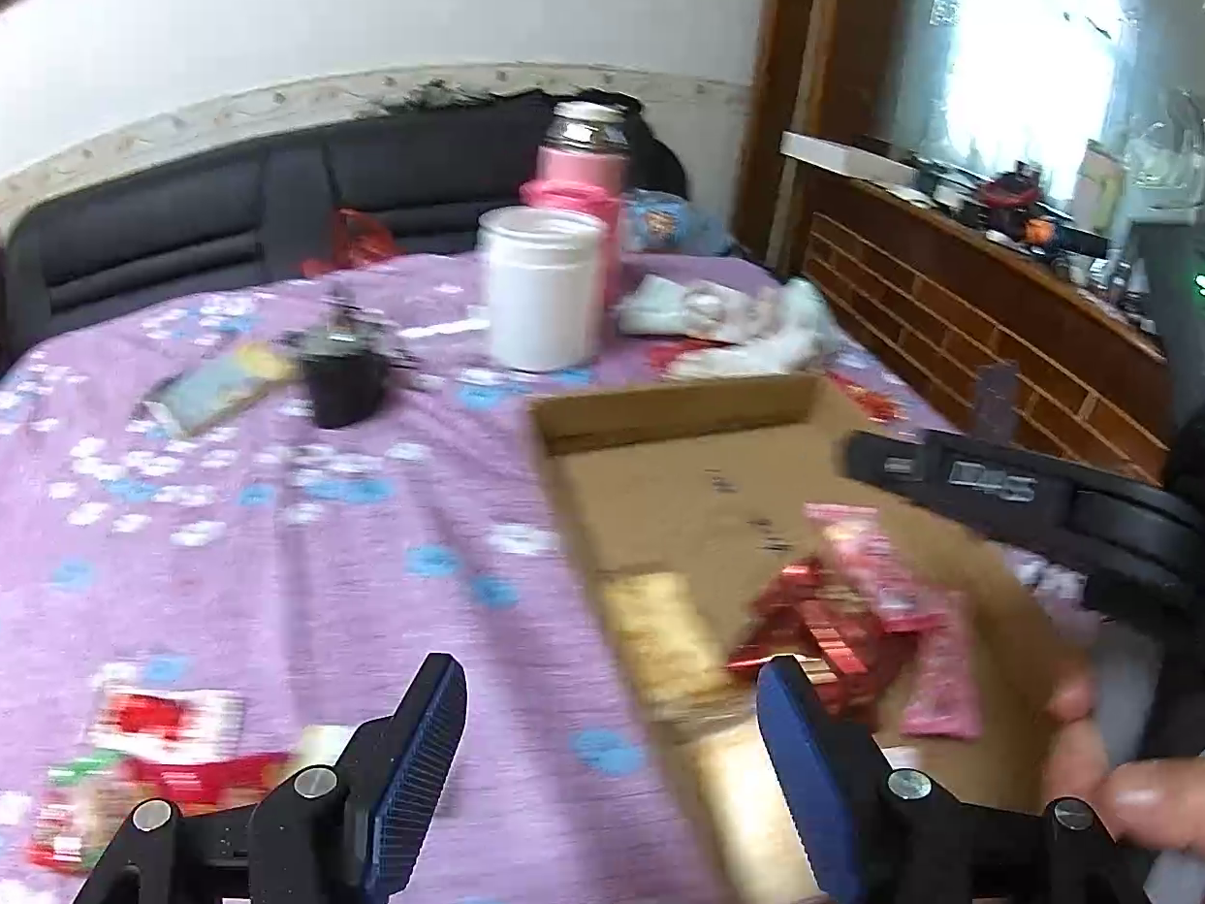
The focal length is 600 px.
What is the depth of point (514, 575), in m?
0.283
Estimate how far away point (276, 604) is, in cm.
24.9
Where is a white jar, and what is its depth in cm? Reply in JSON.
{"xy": [541, 257], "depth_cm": 37.2}
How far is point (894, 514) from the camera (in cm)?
33.1
